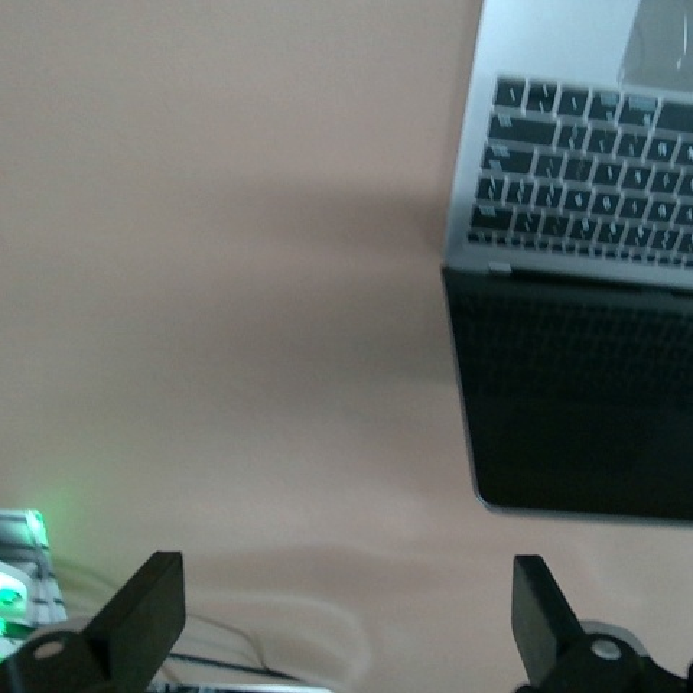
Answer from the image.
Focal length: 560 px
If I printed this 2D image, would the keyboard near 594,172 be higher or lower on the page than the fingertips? higher
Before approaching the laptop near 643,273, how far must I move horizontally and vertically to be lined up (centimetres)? right by 18.7cm, then up by 9.7cm
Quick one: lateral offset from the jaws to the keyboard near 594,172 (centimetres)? right by 14.0cm
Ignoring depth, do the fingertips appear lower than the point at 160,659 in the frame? no
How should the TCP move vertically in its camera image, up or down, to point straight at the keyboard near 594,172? up
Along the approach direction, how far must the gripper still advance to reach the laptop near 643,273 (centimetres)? 22.8cm
